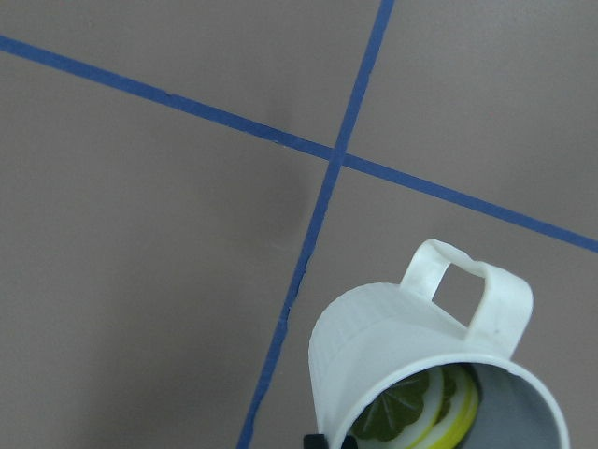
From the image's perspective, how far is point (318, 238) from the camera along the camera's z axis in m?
0.348

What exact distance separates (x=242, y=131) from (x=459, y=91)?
17.8 centimetres

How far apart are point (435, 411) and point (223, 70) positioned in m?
0.263

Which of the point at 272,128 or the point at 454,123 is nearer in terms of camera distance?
the point at 272,128

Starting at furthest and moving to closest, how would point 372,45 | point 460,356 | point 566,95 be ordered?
point 566,95 > point 372,45 > point 460,356

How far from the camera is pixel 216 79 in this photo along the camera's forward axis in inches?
12.62

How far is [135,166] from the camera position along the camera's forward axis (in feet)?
1.046

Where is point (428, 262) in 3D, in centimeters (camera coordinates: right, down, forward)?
(7.1, 2.0, 24.1)

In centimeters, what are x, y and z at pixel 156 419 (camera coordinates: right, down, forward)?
(-11.3, 15.3, 34.5)

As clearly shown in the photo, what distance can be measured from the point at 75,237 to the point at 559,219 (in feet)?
1.306

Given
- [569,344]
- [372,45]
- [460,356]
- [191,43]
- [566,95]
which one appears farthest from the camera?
[569,344]

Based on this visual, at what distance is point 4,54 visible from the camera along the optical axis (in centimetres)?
29.6

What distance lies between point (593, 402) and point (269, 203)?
0.364 metres

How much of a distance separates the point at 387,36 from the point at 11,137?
11.22 inches

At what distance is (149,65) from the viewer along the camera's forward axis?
0.312 m

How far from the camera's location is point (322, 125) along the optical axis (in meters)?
0.338

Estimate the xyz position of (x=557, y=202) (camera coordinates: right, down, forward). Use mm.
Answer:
(226, -21, 379)

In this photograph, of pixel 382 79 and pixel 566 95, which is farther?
pixel 566 95

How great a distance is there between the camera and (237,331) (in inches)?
13.63

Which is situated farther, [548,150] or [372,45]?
[548,150]

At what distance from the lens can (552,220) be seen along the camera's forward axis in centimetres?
38.1

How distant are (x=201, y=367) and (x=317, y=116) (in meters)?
0.217

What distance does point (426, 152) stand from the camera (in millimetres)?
354
